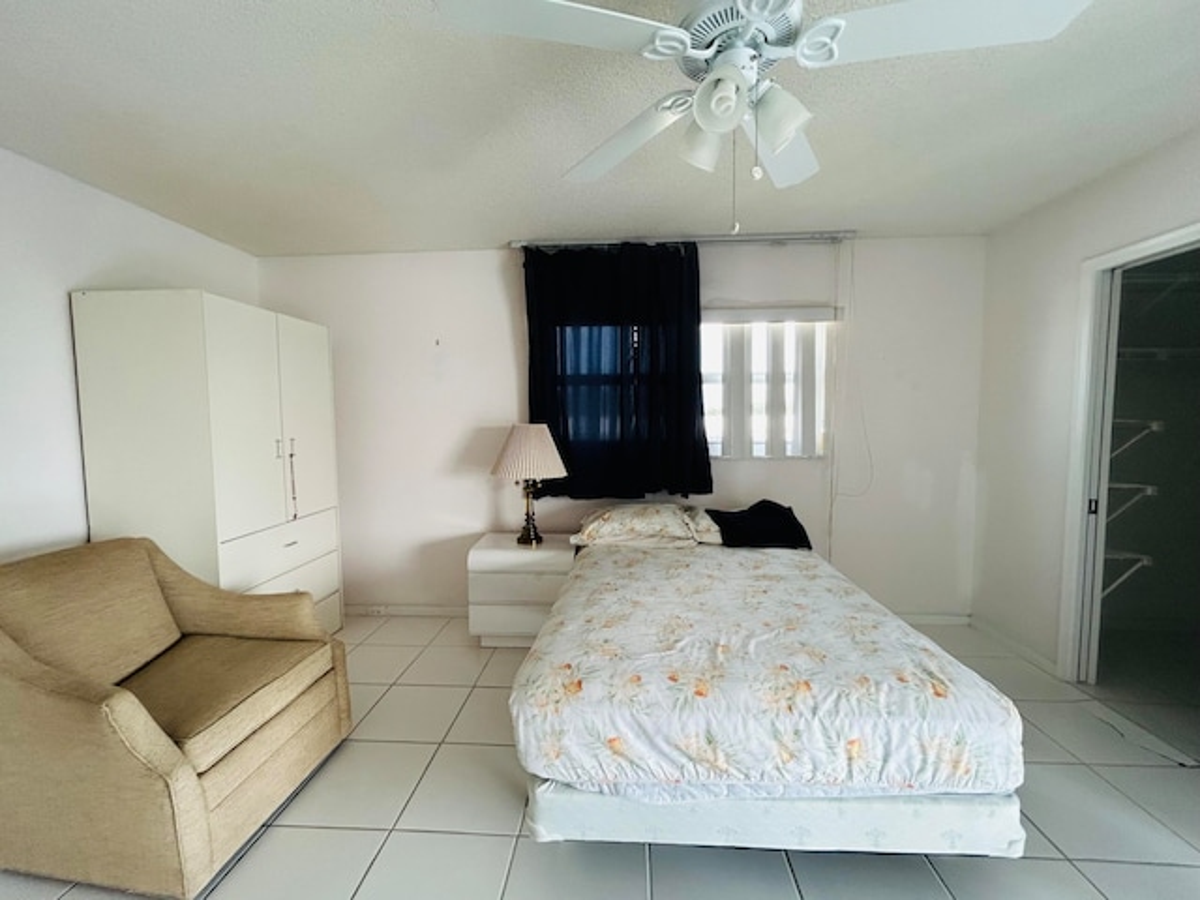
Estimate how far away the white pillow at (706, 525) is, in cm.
279.5
